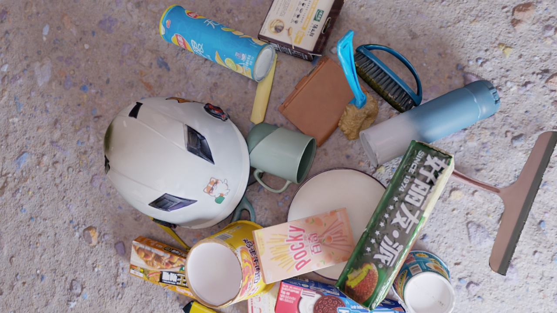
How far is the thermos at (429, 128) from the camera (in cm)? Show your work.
Opposite edges: (365, 151), (497, 92)
Real size across the view ~ 23.1 cm
Apparent size = sqrt((497 - 365)**2 + (151 - 92)**2) = 145 px
Focal length ~ 400 px
Distance = focal length * real size / apparent size = 400 * 23.1 / 145 = 63.7 cm
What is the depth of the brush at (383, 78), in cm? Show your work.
Opposite edges: (357, 47), (419, 104)
Real size across the view ~ 14.3 cm
Apparent size = sqrt((419 - 357)**2 + (104 - 47)**2) = 84 px
Distance = focal length * real size / apparent size = 400 * 14.3 / 84 = 68.1 cm
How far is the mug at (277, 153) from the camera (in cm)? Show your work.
Opposite edges: (247, 147), (316, 147)
Real size across the view ~ 12.0 cm
Apparent size = 316 - 247 = 69 px
Distance = focal length * real size / apparent size = 400 * 12.0 / 69 = 69.6 cm
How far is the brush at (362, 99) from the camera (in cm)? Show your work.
Opposite edges: (351, 29), (353, 140)
Real size across the view ~ 16.6 cm
Apparent size = sqrt((353 - 351)**2 + (140 - 29)**2) = 111 px
Distance = focal length * real size / apparent size = 400 * 16.6 / 111 = 59.8 cm
